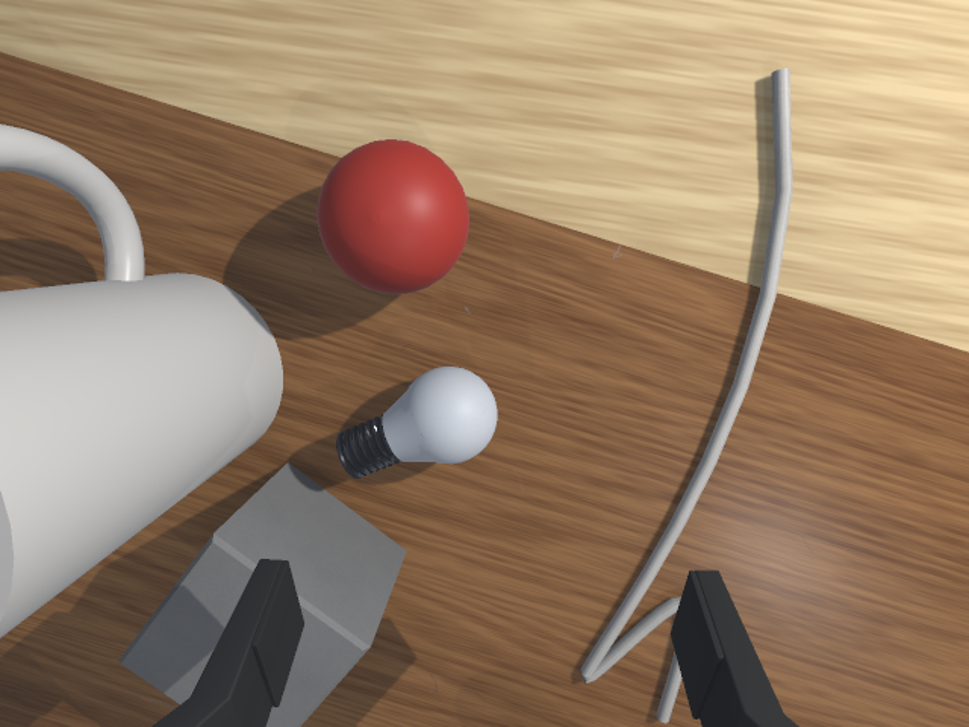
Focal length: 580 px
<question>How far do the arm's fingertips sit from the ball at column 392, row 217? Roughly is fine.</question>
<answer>9 centimetres, roughly.</answer>
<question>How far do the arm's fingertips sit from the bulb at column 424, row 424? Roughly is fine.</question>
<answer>6 centimetres, roughly.</answer>
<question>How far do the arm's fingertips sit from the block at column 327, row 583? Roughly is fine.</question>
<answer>6 centimetres, roughly.</answer>
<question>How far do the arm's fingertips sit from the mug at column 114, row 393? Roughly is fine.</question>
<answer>9 centimetres, roughly.</answer>
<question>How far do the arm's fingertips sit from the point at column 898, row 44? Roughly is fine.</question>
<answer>19 centimetres, roughly.</answer>
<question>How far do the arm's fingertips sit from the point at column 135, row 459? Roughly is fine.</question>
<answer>8 centimetres, roughly.</answer>
